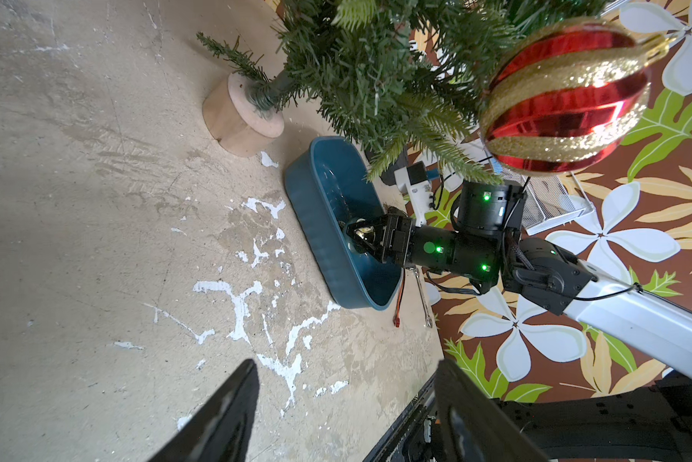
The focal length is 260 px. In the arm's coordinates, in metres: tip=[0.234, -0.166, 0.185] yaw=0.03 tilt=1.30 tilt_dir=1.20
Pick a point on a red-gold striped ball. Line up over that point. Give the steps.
Red-gold striped ball: at (564, 95)
Where the gripper would land: (142, 399)
Gap right in the image ≈ 0.025 m
Gap up in the image ≈ 0.104 m
Image right, in the arm's axes = (cos(yaw), sin(yaw)) = (cos(0.03), sin(0.03)) = (1.000, 0.030)
Image up, in the arm's axes = (-sin(yaw), cos(yaw)) = (-0.030, 1.000)
Move = gap right * image right + gap up * image up = 0.025 * (1.000, 0.030) + 0.104 * (-0.030, 1.000) = (0.022, 0.105) m
New position = tip + move = (0.234, -0.166) + (0.022, 0.105) = (0.256, -0.061) m
Distance to move = sqrt(0.022^2 + 0.105^2) = 0.107 m
Lined up already (within 0.02 m)? 0.107 >= 0.02, so no
